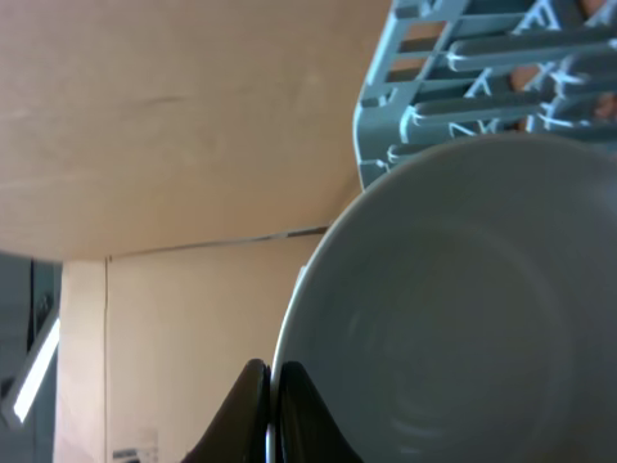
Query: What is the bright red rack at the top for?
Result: The rack is pale blue-green, not red.
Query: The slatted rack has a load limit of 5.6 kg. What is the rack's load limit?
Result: The rack's load limit is 5.6 kg.
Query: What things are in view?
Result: Grey bowl-like object, slatted rack, tan surfaces, black gripper tips, bright light.
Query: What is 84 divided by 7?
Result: 12.
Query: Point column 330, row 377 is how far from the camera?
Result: I'd say 4.6 inches.
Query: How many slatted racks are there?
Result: One.
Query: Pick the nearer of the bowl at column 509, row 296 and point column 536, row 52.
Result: The closer one is the bowl at column 509, row 296.
